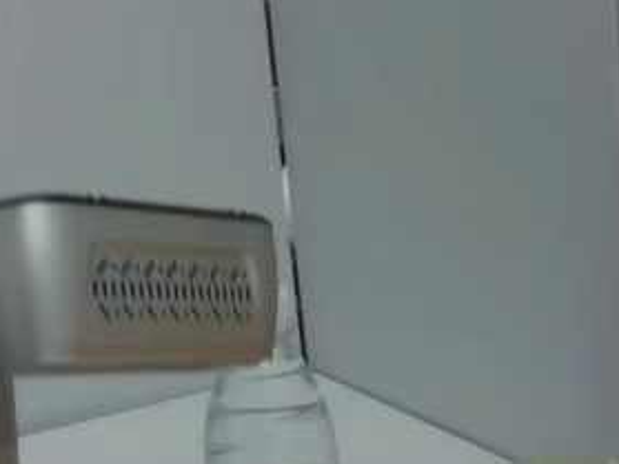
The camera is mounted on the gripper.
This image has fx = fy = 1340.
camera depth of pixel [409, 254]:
92 centimetres
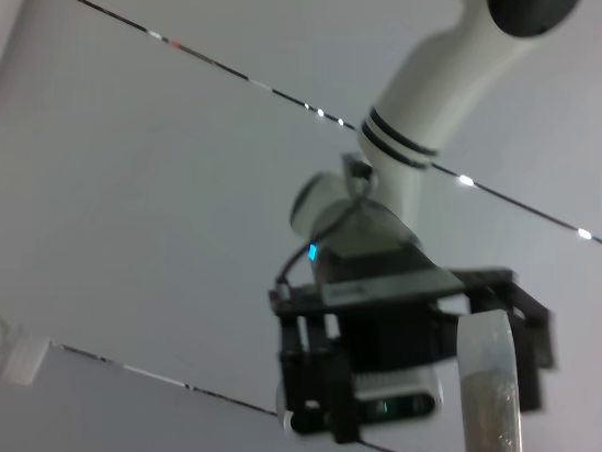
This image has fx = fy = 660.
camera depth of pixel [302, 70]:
80 centimetres
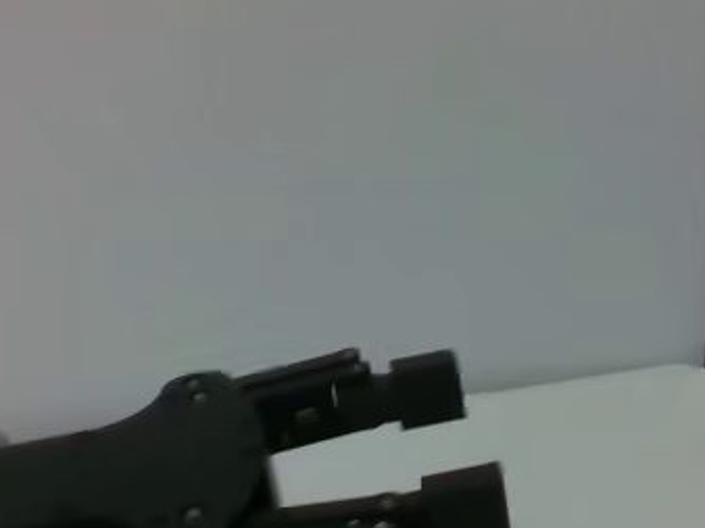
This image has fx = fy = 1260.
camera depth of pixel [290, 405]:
33 centimetres
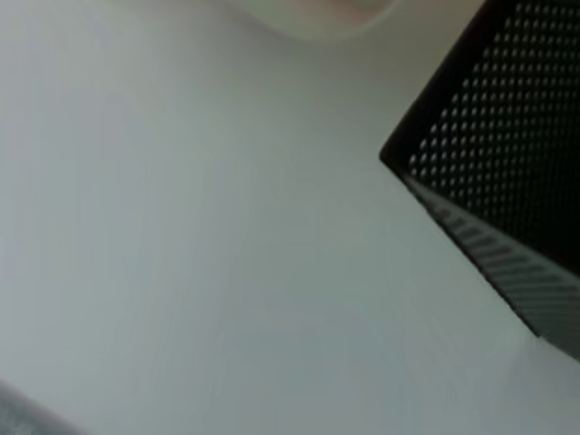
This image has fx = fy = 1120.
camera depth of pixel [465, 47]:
19 centimetres
